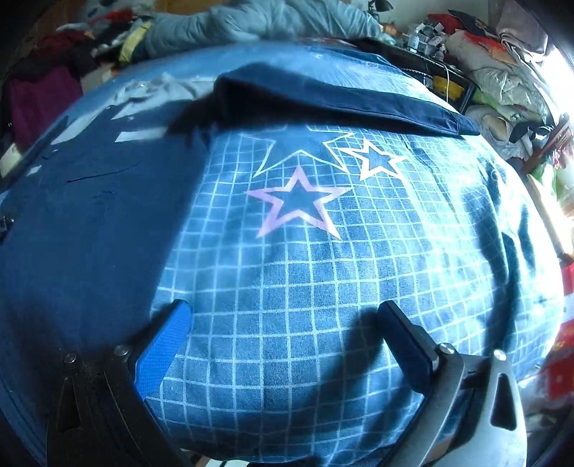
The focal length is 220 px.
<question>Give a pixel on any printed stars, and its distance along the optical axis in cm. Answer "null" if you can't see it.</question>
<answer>(298, 201), 16.2 centimetres</answer>
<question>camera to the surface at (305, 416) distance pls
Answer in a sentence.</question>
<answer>The camera is 8.6 centimetres from the surface at (305, 416).</answer>
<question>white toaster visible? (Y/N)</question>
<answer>N</answer>
